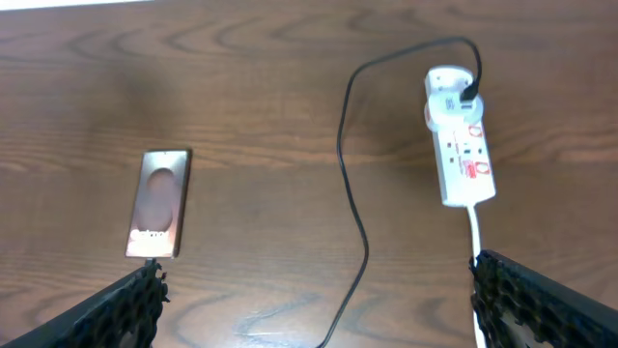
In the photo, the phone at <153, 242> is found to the left of the gripper.
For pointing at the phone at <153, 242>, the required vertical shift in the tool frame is down.
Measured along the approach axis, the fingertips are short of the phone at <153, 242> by 0.290 m.
